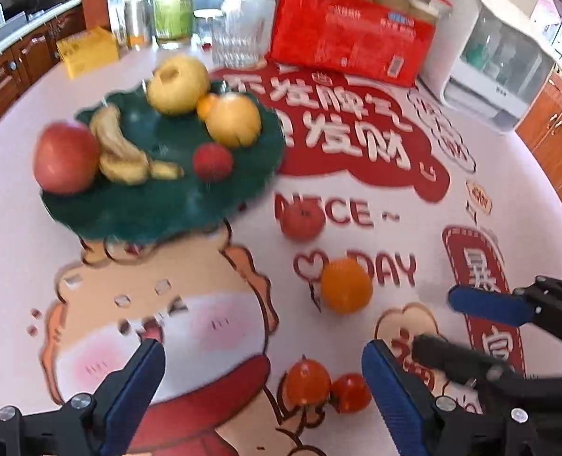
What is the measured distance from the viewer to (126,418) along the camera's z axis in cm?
6.6

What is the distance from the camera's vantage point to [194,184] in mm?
242

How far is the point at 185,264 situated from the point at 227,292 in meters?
0.039

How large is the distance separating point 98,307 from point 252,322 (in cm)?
11.4

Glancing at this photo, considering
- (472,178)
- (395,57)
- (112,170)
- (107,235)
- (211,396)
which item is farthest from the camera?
(395,57)

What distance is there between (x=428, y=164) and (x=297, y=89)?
209 mm

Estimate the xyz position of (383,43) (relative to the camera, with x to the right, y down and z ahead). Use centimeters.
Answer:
(17.6, -31.9, 39.5)

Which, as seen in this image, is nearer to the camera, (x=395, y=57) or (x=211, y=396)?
(x=211, y=396)

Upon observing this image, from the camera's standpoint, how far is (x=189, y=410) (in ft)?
0.483

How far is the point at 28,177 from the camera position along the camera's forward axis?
0.752ft

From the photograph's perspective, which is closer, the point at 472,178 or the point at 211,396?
the point at 211,396

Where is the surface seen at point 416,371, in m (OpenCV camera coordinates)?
(0.108, 0.107, 0.186)

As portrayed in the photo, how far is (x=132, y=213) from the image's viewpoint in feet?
0.695

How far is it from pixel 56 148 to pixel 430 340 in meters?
0.277

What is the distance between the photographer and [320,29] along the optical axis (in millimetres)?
371

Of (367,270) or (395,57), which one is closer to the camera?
(367,270)

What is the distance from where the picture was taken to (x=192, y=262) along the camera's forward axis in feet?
0.678

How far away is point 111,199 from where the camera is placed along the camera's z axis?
21.8 centimetres

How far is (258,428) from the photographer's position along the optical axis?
0.487 ft

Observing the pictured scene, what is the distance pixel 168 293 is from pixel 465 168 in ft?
1.393

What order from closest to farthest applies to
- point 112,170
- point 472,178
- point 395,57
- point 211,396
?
point 211,396 < point 112,170 < point 472,178 < point 395,57

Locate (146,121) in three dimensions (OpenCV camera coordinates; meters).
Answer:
(-0.146, -0.124, 0.284)

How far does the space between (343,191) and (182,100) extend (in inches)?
7.34
